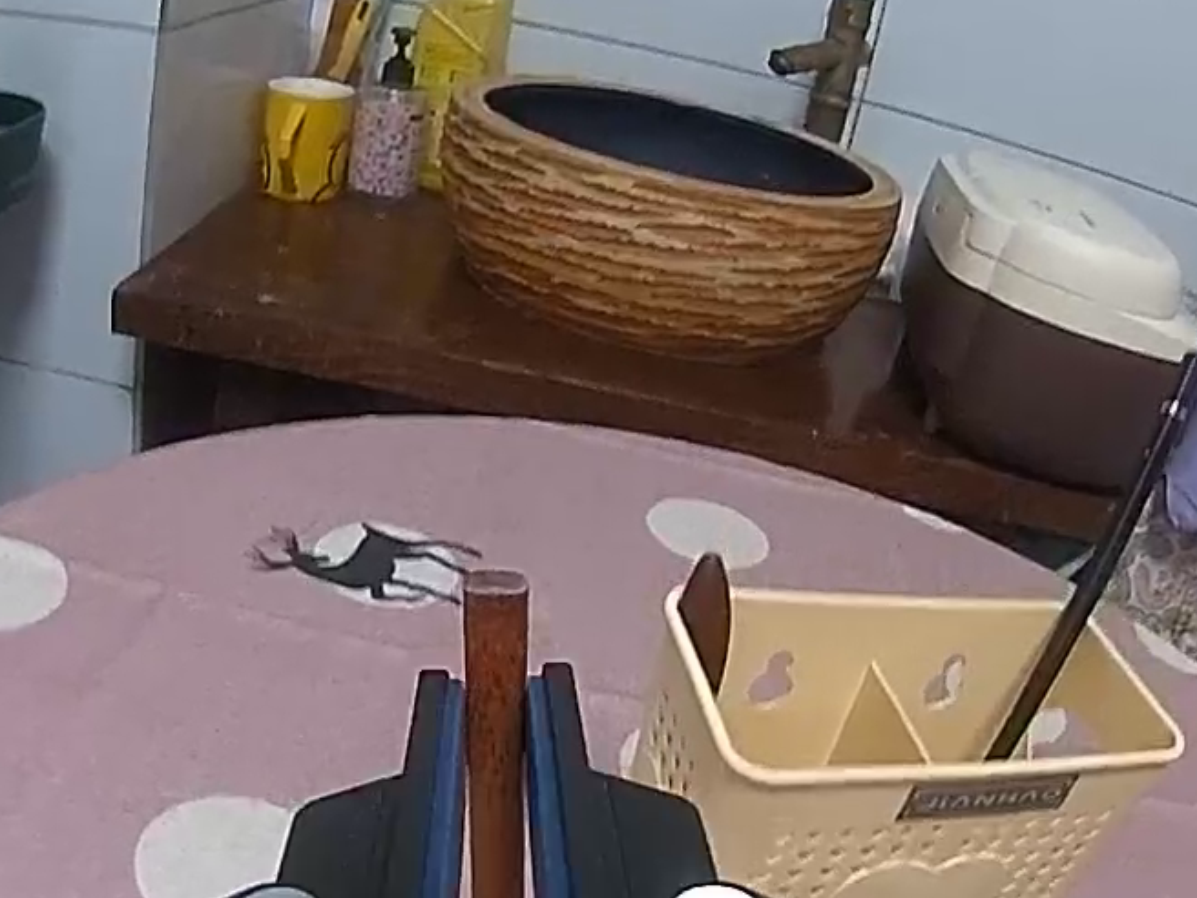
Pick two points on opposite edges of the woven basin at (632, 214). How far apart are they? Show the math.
Physical size ≈ 34.6 cm
Opposite edges: (443, 166), (872, 279)
Size in pixels = √((872 - 443)² + (279 - 166)²) = 444 px
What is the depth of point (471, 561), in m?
0.563
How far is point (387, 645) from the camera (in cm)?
49.3
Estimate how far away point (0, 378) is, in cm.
92.1
